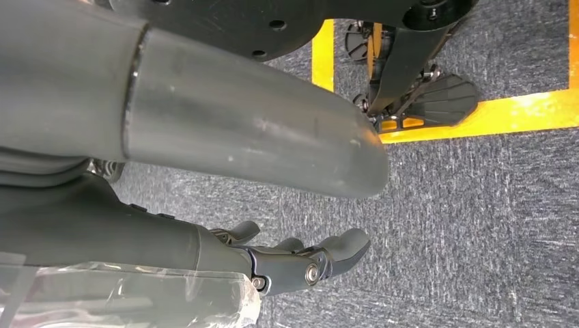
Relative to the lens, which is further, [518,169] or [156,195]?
[156,195]

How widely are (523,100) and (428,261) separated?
35.5 cm

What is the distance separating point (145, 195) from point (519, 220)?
1.182 meters

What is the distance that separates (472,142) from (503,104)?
8.7cm

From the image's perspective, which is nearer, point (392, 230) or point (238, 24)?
point (238, 24)

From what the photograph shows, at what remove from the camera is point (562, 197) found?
20.30 inches

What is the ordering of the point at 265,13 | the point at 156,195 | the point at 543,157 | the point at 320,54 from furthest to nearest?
the point at 156,195 > the point at 320,54 > the point at 543,157 > the point at 265,13

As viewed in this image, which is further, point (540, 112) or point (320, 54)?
point (320, 54)

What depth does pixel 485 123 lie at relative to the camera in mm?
586

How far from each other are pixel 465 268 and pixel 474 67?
39.5 cm

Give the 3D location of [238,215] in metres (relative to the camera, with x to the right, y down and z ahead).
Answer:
(-0.155, 0.159, 0.922)

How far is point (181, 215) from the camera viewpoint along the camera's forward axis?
1067 millimetres

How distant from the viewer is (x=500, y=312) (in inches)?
21.66

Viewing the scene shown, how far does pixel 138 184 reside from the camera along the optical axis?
1.236 m

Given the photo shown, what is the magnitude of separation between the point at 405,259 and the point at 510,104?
36.3 centimetres

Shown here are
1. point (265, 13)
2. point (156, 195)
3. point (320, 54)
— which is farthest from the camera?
point (156, 195)

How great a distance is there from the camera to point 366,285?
2.248 feet

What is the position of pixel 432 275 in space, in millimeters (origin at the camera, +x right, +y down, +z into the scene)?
(288, 229, 614)

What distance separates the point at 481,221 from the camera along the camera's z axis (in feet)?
1.894

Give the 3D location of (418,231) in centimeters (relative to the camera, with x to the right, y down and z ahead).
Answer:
(26.9, 14.5, 63.6)

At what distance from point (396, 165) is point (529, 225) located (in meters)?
0.257

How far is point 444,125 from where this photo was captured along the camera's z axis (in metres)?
0.614

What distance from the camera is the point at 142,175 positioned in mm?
1226
